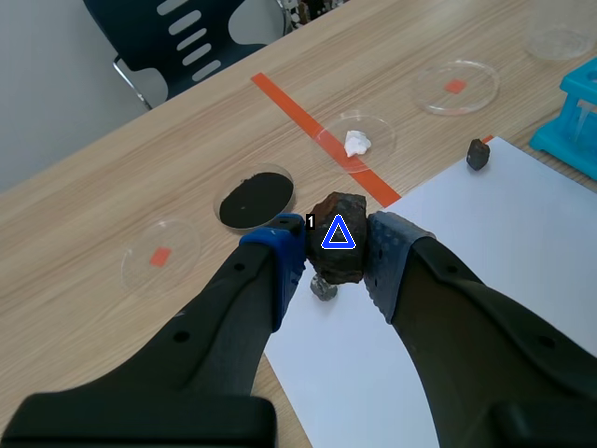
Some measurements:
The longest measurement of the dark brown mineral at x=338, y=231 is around four centimetres.
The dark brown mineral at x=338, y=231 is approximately two centimetres in width.
